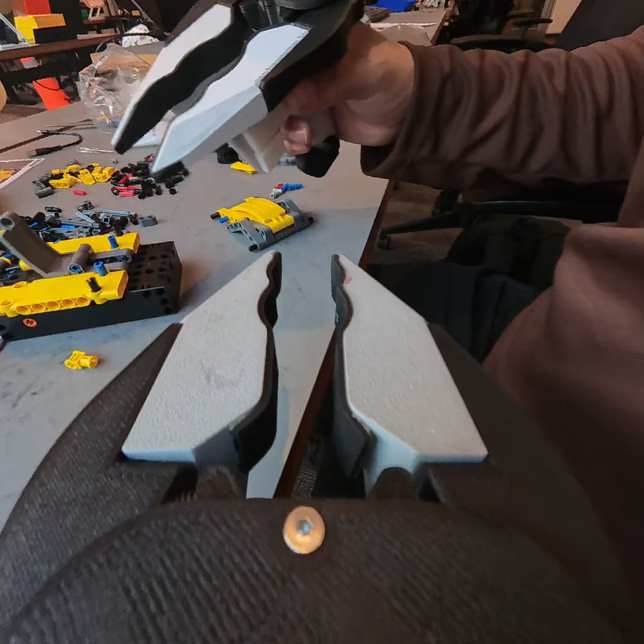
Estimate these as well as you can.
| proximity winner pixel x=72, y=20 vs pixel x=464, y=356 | Pixel x=464, y=356 |
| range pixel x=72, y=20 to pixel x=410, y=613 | 5190 mm |
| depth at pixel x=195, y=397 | 75 mm |
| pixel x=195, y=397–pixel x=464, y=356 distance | 64 mm |
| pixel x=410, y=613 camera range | 47 mm |
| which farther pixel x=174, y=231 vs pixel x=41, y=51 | Pixel x=41, y=51 |
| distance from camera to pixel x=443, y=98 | 230 mm |
